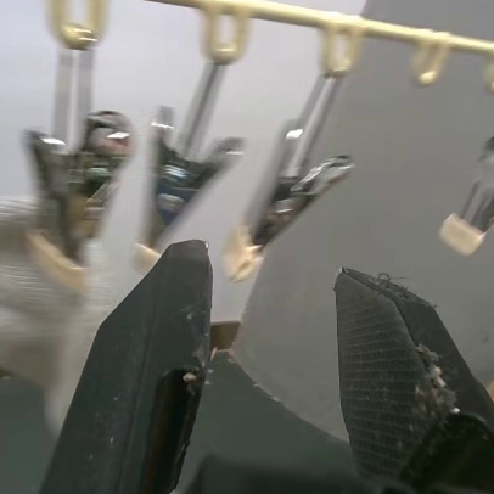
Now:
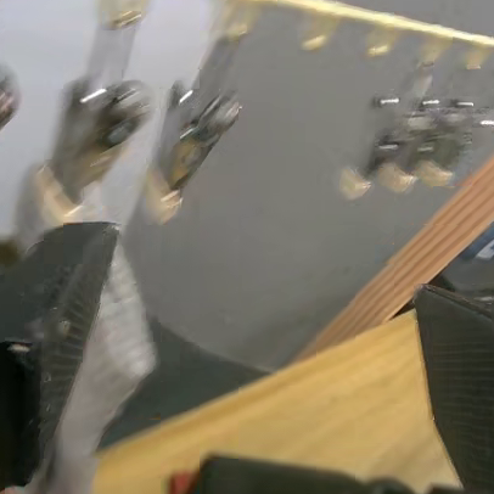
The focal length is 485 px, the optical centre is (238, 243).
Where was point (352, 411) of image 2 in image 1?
out of view
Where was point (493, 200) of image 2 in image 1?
out of view
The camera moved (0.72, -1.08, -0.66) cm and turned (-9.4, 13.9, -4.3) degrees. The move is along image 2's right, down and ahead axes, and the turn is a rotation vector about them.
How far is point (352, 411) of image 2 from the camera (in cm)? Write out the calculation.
Match in image 1: out of view, so can't triangulate
Estimated depth ≈ 38.9 cm
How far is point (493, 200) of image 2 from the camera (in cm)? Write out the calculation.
Match in image 1: out of view, so can't triangulate
Estimated depth ≈ 50.2 cm
